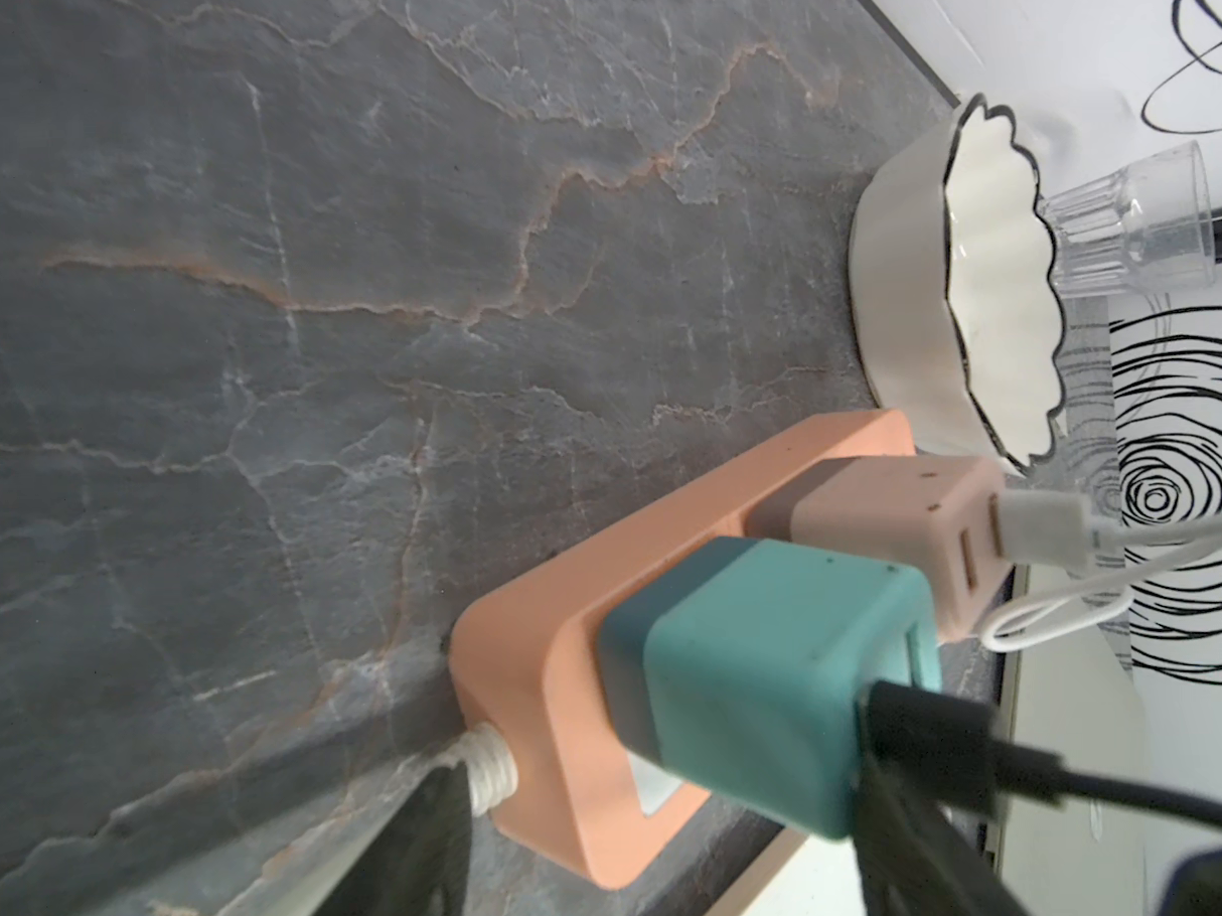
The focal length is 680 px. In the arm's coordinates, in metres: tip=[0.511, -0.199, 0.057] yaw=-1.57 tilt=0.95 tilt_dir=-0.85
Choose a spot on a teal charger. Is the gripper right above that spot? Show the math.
Teal charger: pixel (752, 688)
Where the gripper would land: (529, 737)
Offset right in the picture ≈ 0.010 m
Offset up in the picture ≈ 0.014 m
Picture right, in the arm's axes = (cos(yaw), sin(yaw)) = (cos(-1.57), sin(-1.57)) = (0.001, -1.000)
Picture up, in the arm's axes = (-sin(yaw), cos(yaw)) = (1.000, 0.001)
Move = offset right * picture right + offset up * picture up = 0.010 * (0.001, -1.000) + 0.014 * (1.000, 0.001) = (0.014, -0.010) m
Goal = tip + move = (0.511, -0.199) + (0.014, -0.010) = (0.525, -0.209) m
Distance to move = sqrt(0.014^2 + (-0.010)^2) = 0.017 m
Lined up (within 0.02 m)? 0.017 < 0.02, so yes
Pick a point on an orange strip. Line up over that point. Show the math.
Orange strip: pixel (522, 688)
Where the gripper would land: (529, 737)
Offset right in the picture ≈ -0.001 m
Offset up in the picture ≈ 0.008 m
Picture right, in the arm's axes = (cos(yaw), sin(yaw)) = (cos(-1.57), sin(-1.57)) = (0.001, -1.000)
Picture up, in the arm's axes = (-sin(yaw), cos(yaw)) = (1.000, 0.001)
Move = offset right * picture right + offset up * picture up = -0.001 * (0.001, -1.000) + 0.008 * (1.000, 0.001) = (0.008, 0.001) m
Goal = tip + move = (0.511, -0.199) + (0.008, 0.001) = (0.519, -0.198) m
Distance to move = sqrt(0.008^2 + 0.001^2) = 0.008 m
Already lined up (within 0.02 m)? 0.008 < 0.02, so yes
